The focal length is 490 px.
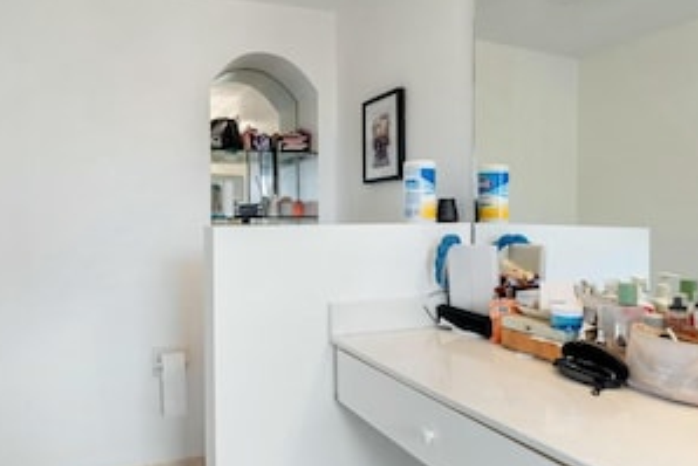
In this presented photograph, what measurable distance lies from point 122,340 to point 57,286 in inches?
14.5

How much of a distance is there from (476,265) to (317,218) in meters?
1.22

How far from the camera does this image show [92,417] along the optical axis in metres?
2.02

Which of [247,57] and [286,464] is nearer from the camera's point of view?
[286,464]

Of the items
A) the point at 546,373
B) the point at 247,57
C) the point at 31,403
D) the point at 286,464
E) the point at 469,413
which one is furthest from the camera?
the point at 247,57

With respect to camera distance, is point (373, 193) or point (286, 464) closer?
point (286, 464)

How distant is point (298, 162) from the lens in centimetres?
266

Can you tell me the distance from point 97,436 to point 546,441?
1969mm

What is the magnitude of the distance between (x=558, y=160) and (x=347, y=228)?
636 mm

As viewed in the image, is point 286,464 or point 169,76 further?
point 169,76

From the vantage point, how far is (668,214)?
126 cm

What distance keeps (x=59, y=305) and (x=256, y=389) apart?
1178 millimetres

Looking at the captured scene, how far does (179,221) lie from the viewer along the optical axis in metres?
2.19

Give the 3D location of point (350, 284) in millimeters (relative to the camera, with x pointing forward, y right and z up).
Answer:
(1443, -22, -147)

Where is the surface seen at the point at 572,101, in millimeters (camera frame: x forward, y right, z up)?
(1462, 588, 366)

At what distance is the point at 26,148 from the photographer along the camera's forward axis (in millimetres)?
1881

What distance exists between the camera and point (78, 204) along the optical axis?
1.98m

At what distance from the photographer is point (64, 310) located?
1.96 m

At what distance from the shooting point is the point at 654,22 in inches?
50.7

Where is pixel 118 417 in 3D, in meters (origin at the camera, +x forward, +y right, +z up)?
(2.07, -1.05, -0.82)

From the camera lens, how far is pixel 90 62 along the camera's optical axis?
1.99 meters

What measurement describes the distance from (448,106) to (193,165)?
3.80ft

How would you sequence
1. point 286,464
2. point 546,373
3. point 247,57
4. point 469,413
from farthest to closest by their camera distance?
1. point 247,57
2. point 286,464
3. point 546,373
4. point 469,413
